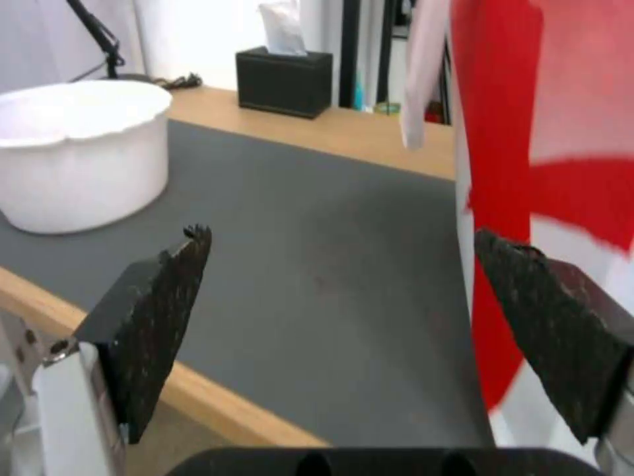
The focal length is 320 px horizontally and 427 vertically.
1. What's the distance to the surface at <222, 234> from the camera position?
Approx. 40.2 centimeters.
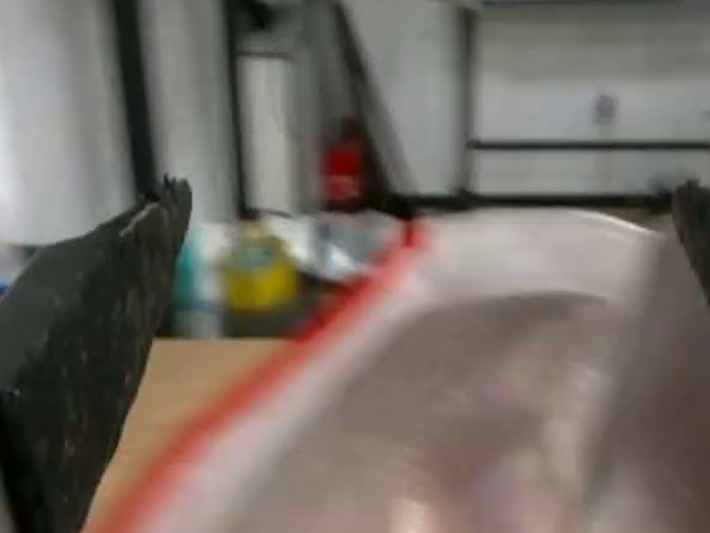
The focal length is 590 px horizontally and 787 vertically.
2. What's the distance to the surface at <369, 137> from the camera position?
Approx. 264.5 centimeters.
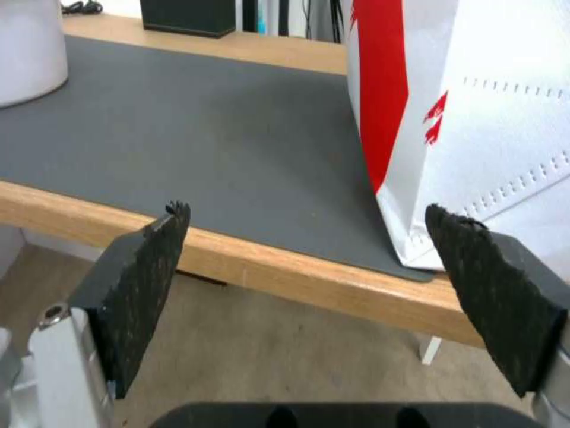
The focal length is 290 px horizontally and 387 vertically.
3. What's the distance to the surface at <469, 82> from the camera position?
Approx. 17.1 centimeters.
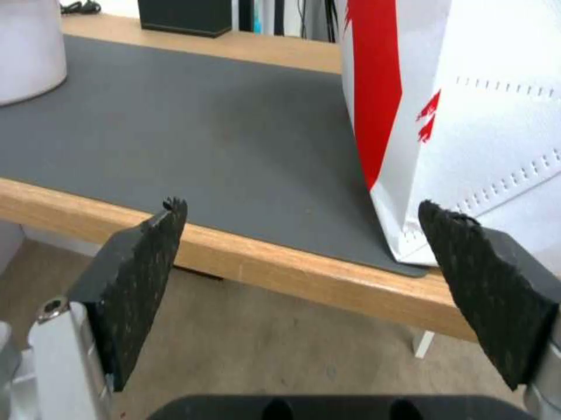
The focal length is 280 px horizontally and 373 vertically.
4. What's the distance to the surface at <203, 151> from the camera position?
Approx. 32.0 centimeters.
